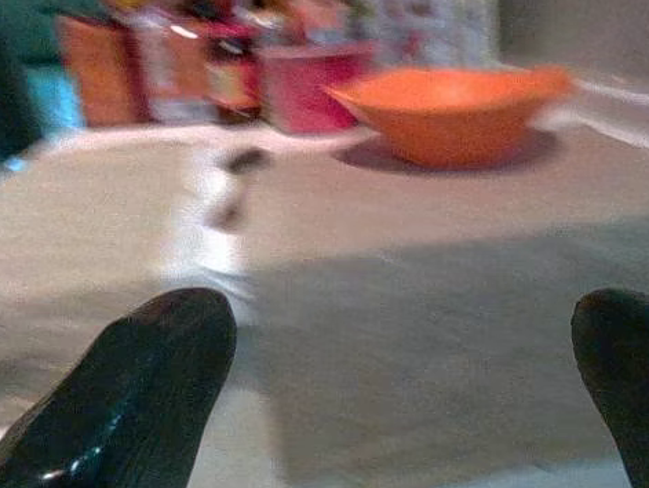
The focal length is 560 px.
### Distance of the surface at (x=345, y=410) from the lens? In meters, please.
Close to 0.343 m.

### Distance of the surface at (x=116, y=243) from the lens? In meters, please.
Close to 0.336 m.

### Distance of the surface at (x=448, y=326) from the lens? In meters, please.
Close to 0.319 m.

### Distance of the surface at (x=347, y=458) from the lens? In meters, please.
Close to 0.366 m.

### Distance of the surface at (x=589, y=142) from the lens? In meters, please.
Close to 0.449 m.

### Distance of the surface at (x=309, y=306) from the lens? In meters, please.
Close to 0.302 m.

